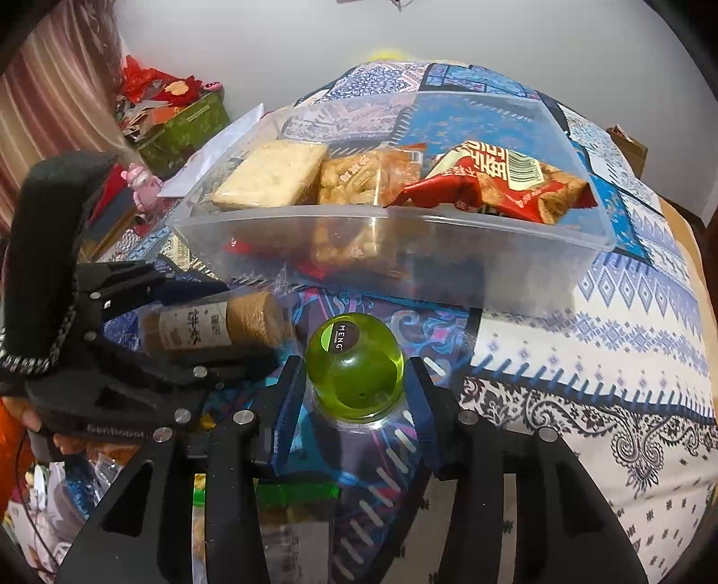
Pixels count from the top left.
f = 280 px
Question: Give me the depth of the green ball-shaped container located at (x=354, y=364).
Answer: About 106 mm.

Question: What distance separates the biscuits located at (x=215, y=326) from the camera?
Answer: About 128 mm.

Question: Seen from the camera, which is farther off, the spot at (x=520, y=398) or the spot at (x=353, y=59)?
Answer: The spot at (x=353, y=59).

Question: How far does the spot at (x=480, y=222) lie from the point of view of this shot?
Answer: About 93 mm.

Question: Seen from the camera, which is farther off, the spot at (x=189, y=207) or the spot at (x=400, y=461)?
Answer: The spot at (x=189, y=207).

